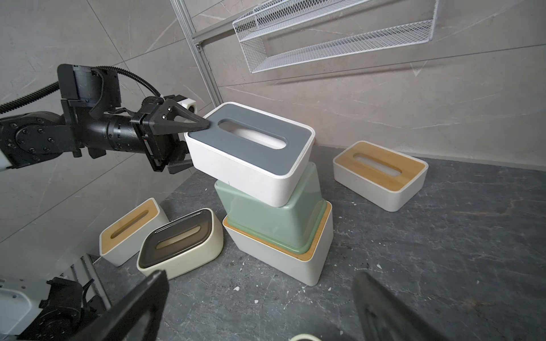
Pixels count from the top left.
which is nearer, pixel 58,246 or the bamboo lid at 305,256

The bamboo lid at 305,256

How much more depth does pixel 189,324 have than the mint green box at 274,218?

0.078 meters

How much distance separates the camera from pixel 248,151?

0.263 meters

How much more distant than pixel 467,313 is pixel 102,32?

0.294 meters

